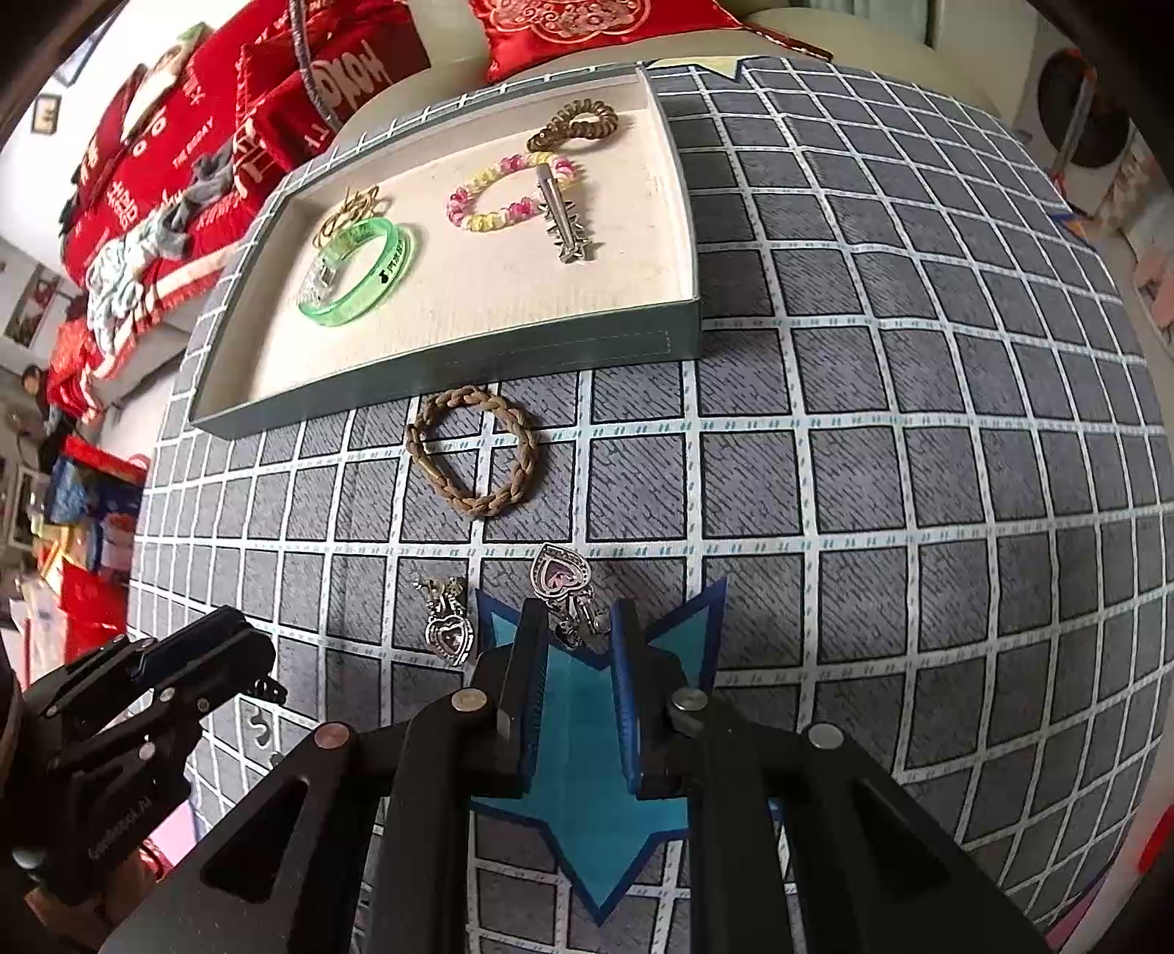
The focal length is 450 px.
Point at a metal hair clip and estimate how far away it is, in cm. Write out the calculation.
Position in the image: (560, 574)
Opposite edges: (546, 544), (591, 641)
Size in the image = √((591 - 546)² + (641 - 544)²) = 107 px
Physical size ≈ 3.7 cm
Depth = focal length × physical size / size in the image = 450 × 3.7 / 107 = 15.6 cm
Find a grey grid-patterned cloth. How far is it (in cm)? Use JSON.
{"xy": [915, 452], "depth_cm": 12.9}
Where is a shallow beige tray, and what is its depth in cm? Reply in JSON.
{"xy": [467, 286], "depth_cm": 19.5}
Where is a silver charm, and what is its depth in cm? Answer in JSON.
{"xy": [446, 630], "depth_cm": 15.9}
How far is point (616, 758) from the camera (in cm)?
13.4
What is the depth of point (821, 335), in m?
0.15
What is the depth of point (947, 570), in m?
0.12
